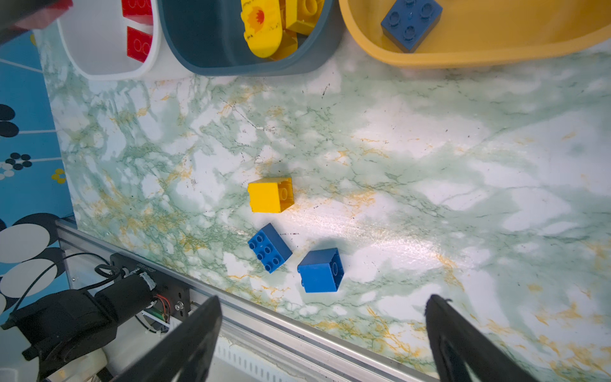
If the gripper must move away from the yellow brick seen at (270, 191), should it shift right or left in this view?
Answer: right
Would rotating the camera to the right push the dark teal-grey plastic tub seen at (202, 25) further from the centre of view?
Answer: yes
